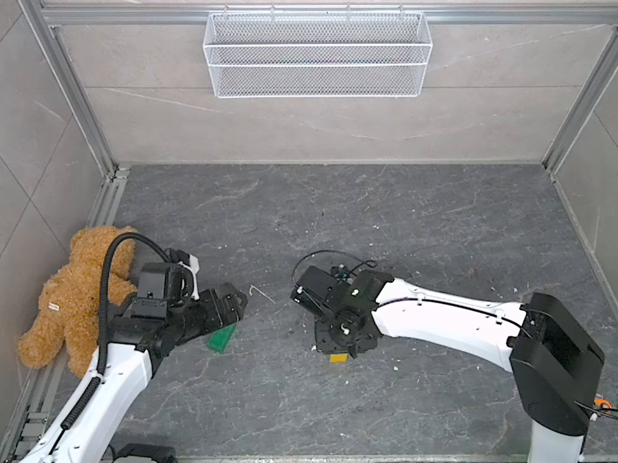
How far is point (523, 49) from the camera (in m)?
1.012
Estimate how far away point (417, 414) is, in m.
0.837
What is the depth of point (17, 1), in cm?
89.0
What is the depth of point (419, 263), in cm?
104.7
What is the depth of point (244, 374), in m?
0.883
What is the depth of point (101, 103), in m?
1.124
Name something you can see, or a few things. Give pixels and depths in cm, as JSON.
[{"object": "long green lego brick", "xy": [219, 339], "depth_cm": 90.6}, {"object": "white wire mesh basket", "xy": [243, 62], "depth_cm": 95.6}]
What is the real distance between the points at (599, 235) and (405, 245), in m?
0.474
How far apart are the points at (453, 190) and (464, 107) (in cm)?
21.0
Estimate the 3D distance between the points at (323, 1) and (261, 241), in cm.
53.4
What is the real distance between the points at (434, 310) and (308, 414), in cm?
41.0
